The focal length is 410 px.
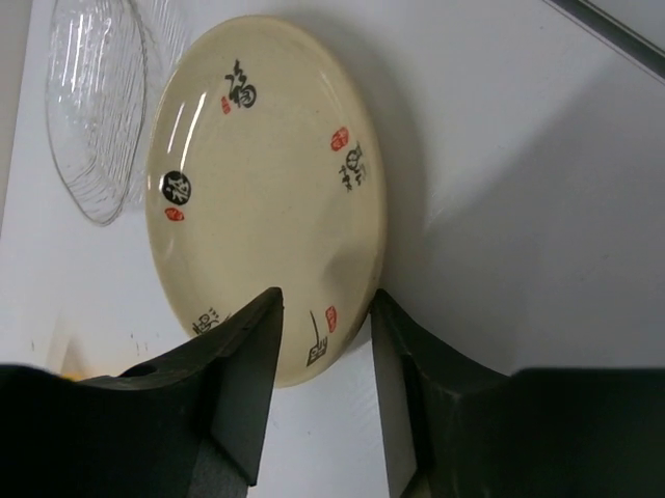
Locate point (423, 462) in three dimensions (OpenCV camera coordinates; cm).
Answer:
(1.3, 3.3, 6.2)

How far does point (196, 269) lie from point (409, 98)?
139 millimetres

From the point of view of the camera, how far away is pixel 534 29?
4.27 inches

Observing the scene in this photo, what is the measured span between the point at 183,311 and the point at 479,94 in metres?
0.169

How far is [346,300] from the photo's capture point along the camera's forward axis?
0.484ft

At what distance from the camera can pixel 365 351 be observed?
0.512 feet

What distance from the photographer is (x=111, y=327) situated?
0.306 metres

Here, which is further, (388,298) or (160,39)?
(160,39)

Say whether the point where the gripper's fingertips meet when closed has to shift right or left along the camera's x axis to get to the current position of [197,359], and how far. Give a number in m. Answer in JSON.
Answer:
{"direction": "left", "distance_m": 0.023}

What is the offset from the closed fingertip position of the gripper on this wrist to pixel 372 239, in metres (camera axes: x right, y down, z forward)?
(0.016, -0.021, -0.013)

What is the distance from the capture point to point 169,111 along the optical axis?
19.8 centimetres

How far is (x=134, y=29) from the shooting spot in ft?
0.755

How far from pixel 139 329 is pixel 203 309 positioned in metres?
0.100

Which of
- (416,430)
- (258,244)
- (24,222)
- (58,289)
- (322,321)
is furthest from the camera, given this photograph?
(24,222)

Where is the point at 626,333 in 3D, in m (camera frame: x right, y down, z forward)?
(0.073, 0.022, 0.103)

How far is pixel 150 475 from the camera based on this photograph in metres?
0.055

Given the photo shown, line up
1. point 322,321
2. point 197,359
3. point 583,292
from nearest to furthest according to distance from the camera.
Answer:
point 197,359, point 583,292, point 322,321

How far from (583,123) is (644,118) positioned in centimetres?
1.3

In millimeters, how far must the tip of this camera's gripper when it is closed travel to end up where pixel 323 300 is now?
9

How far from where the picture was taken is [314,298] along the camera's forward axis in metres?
0.162

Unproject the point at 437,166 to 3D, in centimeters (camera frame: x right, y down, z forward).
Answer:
(3.1, -2.5, 13.0)

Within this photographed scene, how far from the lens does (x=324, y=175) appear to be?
154 millimetres

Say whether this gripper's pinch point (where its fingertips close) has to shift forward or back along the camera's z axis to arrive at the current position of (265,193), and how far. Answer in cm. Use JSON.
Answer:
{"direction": "forward", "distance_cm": 2.8}

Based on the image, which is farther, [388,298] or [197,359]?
[388,298]

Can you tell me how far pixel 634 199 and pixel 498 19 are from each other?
0.061 meters

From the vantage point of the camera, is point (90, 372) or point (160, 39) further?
point (90, 372)

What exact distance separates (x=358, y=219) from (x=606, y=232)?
0.241 ft
